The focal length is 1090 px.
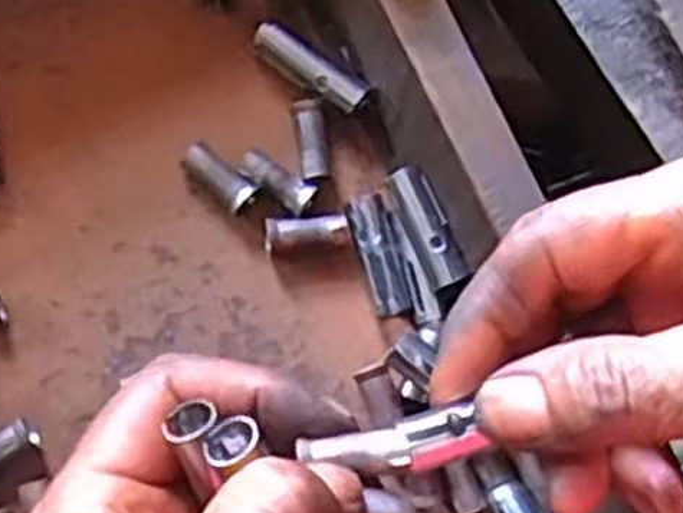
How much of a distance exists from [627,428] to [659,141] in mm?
124

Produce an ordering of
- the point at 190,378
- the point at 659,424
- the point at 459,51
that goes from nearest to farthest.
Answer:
the point at 659,424
the point at 190,378
the point at 459,51

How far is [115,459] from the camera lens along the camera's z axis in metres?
0.233

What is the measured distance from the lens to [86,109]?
0.341m

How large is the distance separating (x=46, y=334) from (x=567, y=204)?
0.167m

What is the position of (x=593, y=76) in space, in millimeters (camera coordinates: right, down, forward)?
(75, -54, 330)

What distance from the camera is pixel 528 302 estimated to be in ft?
0.795

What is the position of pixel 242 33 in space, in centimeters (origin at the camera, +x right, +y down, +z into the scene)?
(-3.2, -7.2, 35.0)

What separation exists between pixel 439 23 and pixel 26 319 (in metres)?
0.150

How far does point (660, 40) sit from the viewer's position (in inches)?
12.55

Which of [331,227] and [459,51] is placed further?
[331,227]

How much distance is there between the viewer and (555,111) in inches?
13.90

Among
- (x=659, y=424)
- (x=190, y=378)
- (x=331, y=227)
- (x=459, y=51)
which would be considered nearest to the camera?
(x=659, y=424)

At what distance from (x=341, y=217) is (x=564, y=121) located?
8.0 cm

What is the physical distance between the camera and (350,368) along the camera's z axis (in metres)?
0.333

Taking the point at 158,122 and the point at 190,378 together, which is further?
the point at 158,122

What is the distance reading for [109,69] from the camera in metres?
0.344

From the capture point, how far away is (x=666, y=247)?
23.2 centimetres

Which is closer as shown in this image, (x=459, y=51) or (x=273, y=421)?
(x=273, y=421)

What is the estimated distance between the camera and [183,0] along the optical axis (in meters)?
0.349

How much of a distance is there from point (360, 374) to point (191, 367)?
9.3 cm

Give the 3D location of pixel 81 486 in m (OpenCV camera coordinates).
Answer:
(-0.056, 0.049, 0.232)

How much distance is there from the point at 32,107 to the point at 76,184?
1.15 inches
